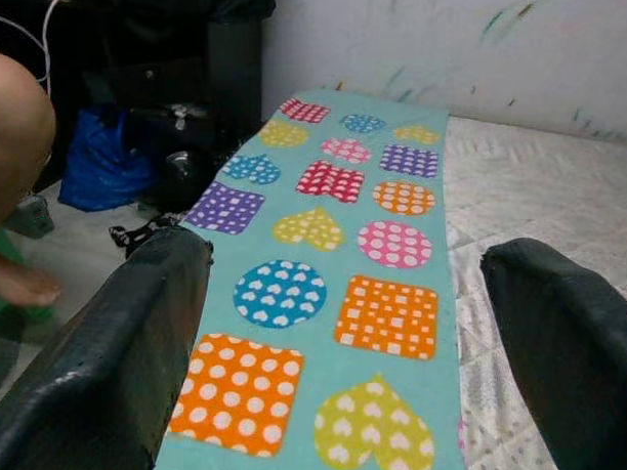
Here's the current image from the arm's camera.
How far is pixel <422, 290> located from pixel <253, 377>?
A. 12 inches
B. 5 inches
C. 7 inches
A. 12 inches
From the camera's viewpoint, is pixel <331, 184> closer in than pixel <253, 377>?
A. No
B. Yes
A. No
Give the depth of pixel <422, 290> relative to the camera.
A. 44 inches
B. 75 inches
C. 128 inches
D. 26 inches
D. 26 inches
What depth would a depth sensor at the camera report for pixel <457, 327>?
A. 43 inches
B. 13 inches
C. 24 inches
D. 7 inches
C. 24 inches
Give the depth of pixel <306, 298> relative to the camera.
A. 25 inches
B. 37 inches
A. 25 inches
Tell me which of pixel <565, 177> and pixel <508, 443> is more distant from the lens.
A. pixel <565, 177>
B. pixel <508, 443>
A. pixel <565, 177>
